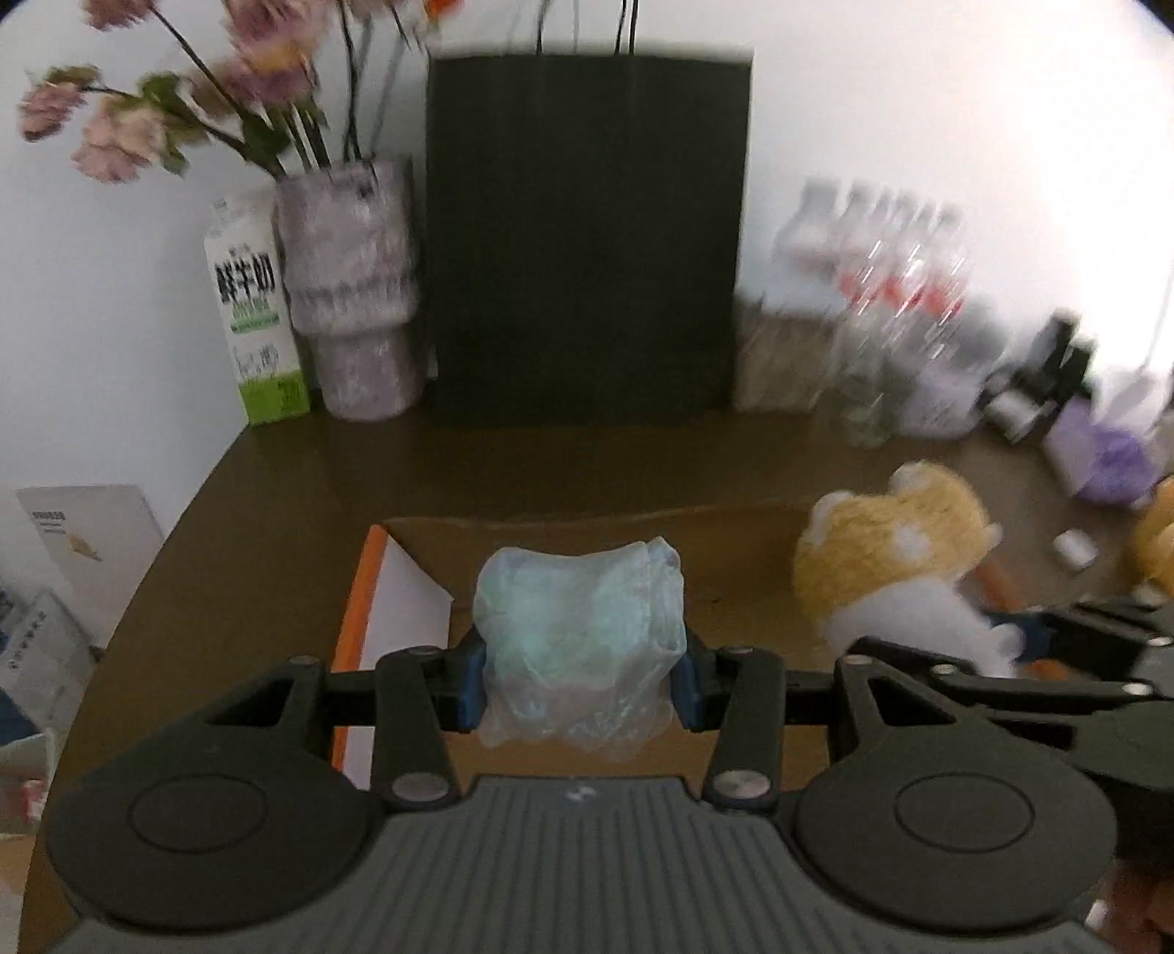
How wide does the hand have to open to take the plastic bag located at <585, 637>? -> about 1.8 inches
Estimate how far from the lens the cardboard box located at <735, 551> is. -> about 12.3 inches
